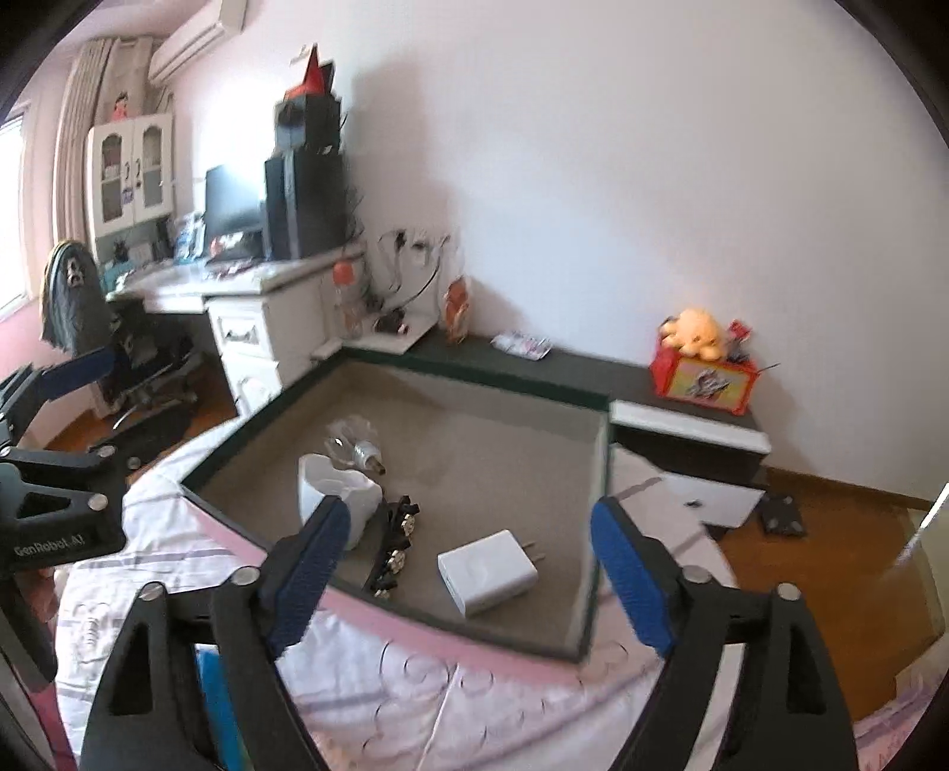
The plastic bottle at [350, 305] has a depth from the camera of 1.117 meters.
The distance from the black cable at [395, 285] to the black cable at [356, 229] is 0.282 meters.
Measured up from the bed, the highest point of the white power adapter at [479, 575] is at 0.024 meters.
